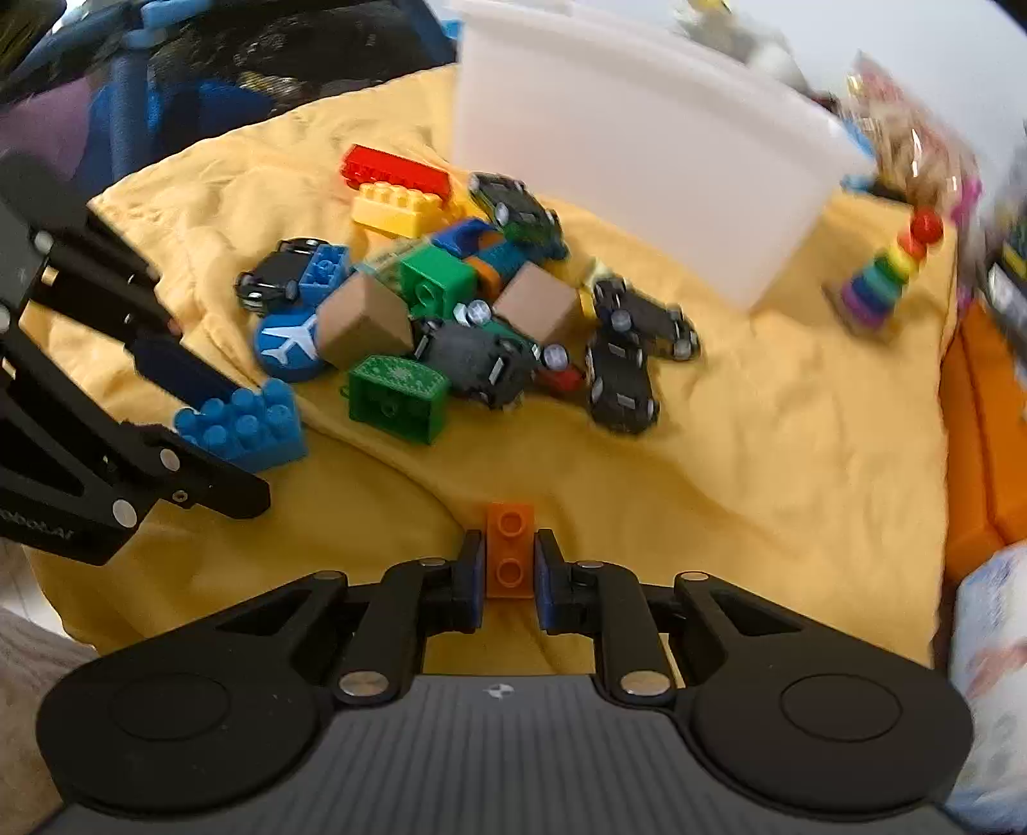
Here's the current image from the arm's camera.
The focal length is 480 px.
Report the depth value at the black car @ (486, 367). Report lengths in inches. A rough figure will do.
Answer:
7 in
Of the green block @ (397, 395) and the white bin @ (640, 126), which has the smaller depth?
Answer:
the green block
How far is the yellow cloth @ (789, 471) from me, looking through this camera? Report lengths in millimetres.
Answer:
205 mm
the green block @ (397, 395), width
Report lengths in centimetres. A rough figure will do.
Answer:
4 cm
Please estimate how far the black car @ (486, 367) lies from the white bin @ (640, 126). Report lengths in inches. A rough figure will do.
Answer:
7 in
